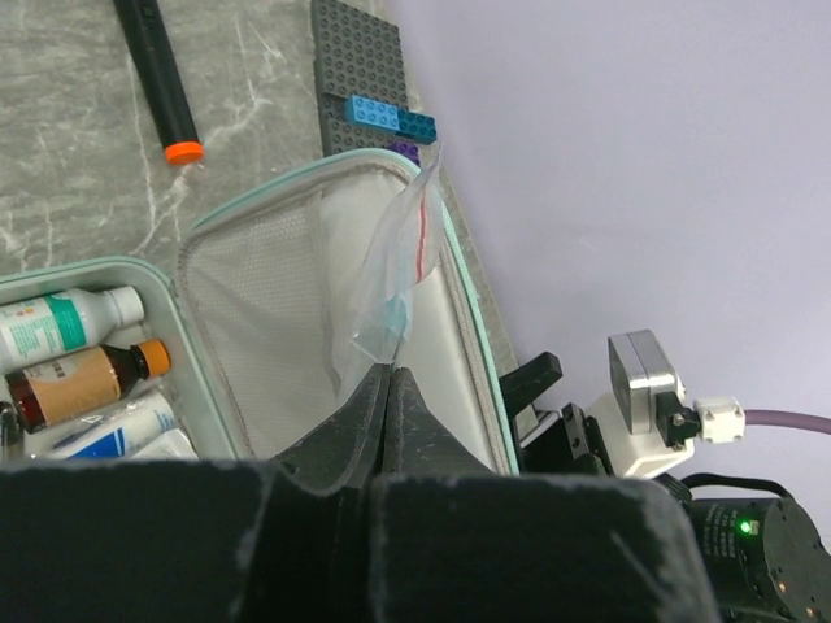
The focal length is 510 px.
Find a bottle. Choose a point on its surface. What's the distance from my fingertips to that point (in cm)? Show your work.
Where the fingertips would meet: pixel (393, 375), depth ≈ 14.9 cm
Bottle: pixel (47, 327), depth ≈ 34.5 cm
Ahead = object depth - fingertip depth = 34.5 - 14.9 = 19.6 cm
Right of the fingertips ≈ -24.6 cm
Down from the fingertips ≈ -0.9 cm
Distance = √(ahead² + right² + down²) = √(19.6² + (-24.6)² + (-0.9)²) = 31.5 cm
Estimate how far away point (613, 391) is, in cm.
28.4
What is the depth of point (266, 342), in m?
0.33
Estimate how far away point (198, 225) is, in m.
0.33
